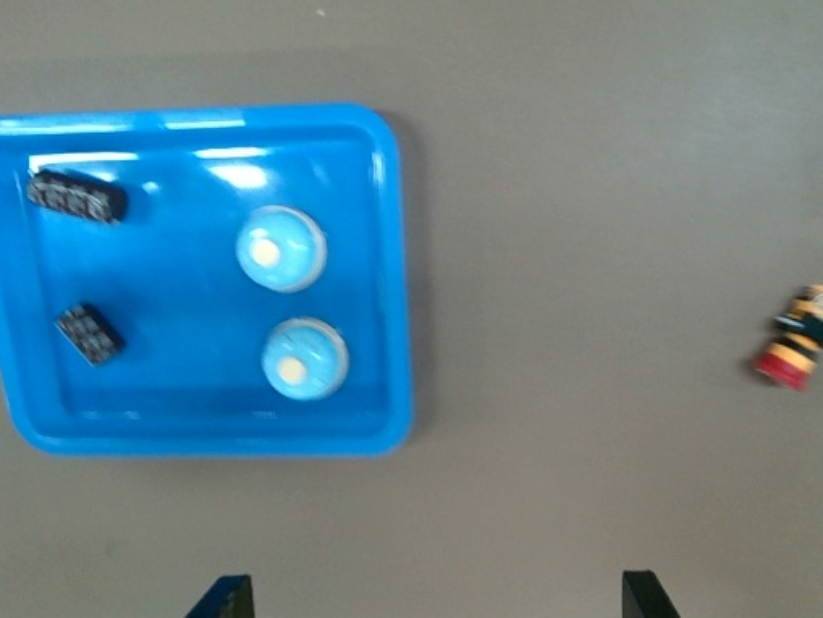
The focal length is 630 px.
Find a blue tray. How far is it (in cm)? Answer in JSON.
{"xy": [186, 390], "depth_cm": 52.5}
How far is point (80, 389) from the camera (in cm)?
53.0
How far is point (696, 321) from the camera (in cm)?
48.7
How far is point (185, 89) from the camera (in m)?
0.468
